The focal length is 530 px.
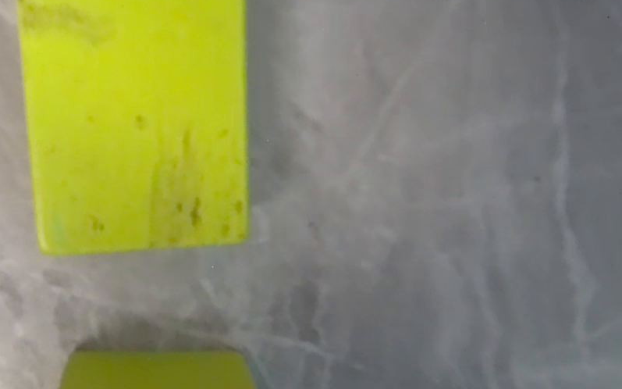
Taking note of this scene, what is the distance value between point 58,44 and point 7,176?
25 millimetres

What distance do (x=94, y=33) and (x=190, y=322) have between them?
0.156 ft

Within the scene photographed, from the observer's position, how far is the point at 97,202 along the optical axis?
67 mm

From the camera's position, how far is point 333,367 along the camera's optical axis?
98 millimetres

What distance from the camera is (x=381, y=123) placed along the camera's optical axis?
9.3 centimetres

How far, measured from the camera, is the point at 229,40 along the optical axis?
0.070m

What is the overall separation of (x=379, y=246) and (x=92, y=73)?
5.5 cm

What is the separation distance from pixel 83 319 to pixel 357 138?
54 millimetres

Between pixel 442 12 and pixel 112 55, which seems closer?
pixel 112 55

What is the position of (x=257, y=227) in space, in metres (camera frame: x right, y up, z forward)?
(-0.010, -0.005, 0.090)

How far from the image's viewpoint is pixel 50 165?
0.211 ft

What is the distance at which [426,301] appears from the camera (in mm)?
101

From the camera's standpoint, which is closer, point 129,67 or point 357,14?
point 129,67

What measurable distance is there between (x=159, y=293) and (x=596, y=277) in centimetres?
7.7

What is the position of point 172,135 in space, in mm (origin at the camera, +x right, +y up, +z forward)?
(-19, 8, 69)

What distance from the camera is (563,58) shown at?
0.101 m

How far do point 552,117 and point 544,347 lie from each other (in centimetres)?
3.8

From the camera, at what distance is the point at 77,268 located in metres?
0.081

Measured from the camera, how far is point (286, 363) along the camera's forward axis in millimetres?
95

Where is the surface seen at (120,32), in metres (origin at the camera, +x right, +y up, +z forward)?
(-0.025, 0.020, 0.065)
